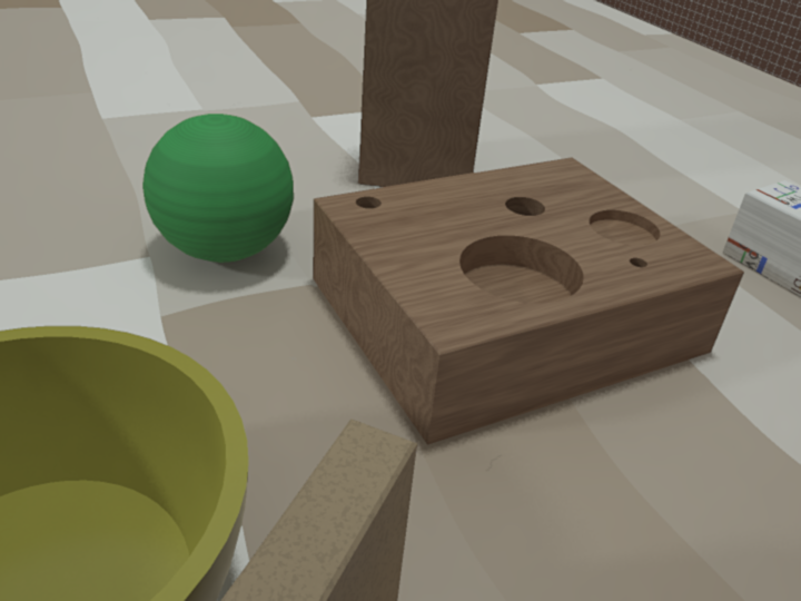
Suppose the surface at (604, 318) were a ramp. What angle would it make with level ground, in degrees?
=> 90°.
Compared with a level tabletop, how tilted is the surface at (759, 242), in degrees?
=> 90°.
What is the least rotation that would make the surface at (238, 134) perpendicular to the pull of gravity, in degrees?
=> 23°.
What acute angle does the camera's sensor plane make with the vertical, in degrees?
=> 35°.
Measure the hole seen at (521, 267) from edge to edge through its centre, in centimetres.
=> 4 centimeters.
